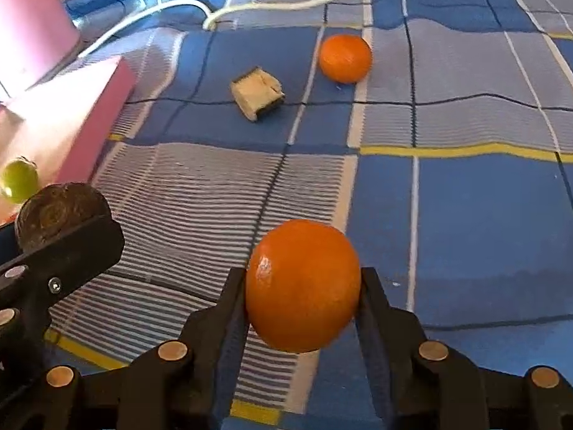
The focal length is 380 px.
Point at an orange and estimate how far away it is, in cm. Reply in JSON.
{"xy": [304, 270], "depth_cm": 10.0}
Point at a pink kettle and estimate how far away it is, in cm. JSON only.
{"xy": [10, 20], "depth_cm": 32.6}
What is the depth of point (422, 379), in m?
0.070
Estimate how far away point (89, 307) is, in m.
0.178
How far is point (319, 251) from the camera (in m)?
0.103
